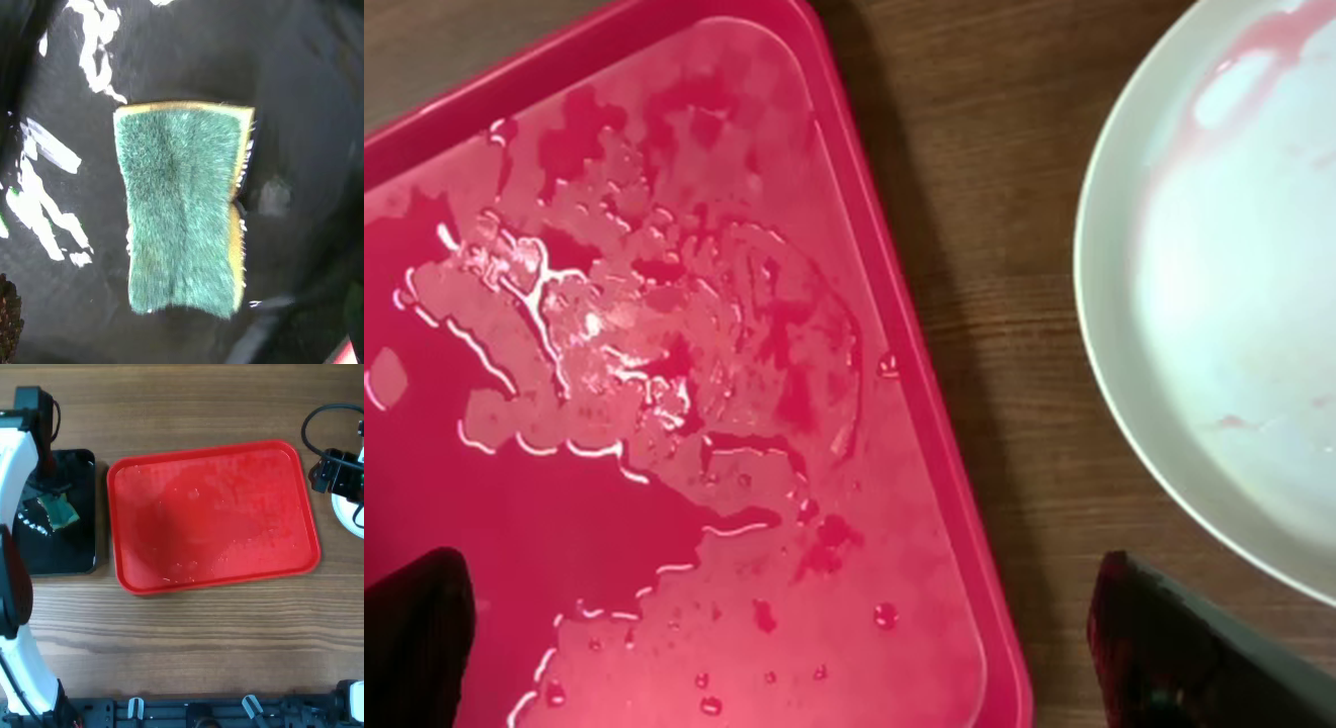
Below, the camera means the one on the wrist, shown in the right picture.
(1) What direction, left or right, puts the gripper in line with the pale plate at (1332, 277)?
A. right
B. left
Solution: A
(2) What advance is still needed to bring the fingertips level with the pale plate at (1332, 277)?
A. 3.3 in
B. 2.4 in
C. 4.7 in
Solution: C
